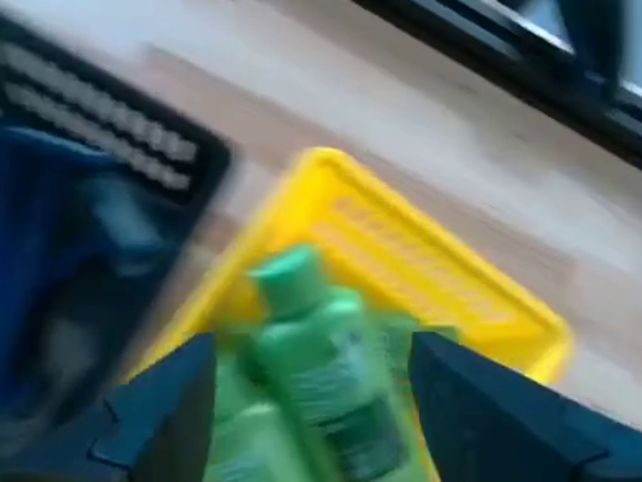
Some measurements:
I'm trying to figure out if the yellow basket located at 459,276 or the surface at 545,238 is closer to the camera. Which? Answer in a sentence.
When the yellow basket located at 459,276 and the surface at 545,238 are compared by distance to the camera, the closer is the yellow basket located at 459,276.
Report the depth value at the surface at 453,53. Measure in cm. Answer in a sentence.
The scene depth at the surface at 453,53 is 26.4 cm.
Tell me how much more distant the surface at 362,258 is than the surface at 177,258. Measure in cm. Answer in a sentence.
The surface at 362,258 sits deeper in the scene than the surface at 177,258, by 3.2 cm.
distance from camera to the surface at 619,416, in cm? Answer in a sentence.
The distance between the camera and the surface at 619,416 comes out to 25.1 cm.
